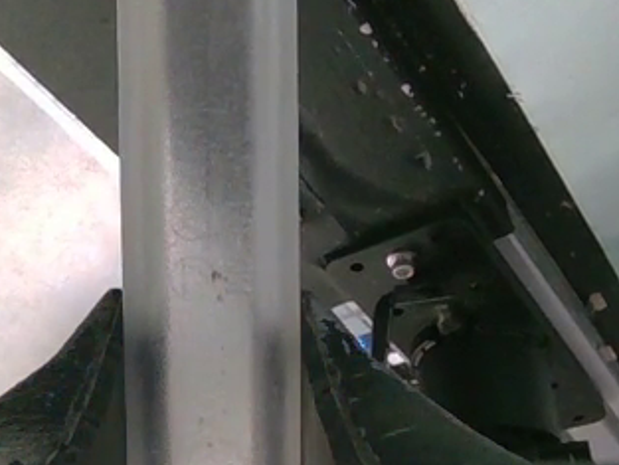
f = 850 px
The spot at (141, 16) or the spot at (60, 295): which one is nearer the camera?
Answer: spot at (141, 16)
Pick the farther one: the spot at (234, 10) or the spot at (18, 442).
Answer: spot at (234, 10)
Length of the straight line joining the spot at (234, 10) and the spot at (18, 321)? Give it in inches.
Answer: 15
Please report the distance between the lens and the spot at (93, 365). Give it in inches.
Answer: 4
Please report the distance between the lens and the spot at (18, 321). Give it in inches.
Answer: 18
Find the distance between the spot at (262, 371) and the camera. Give it in inches.
Answer: 5
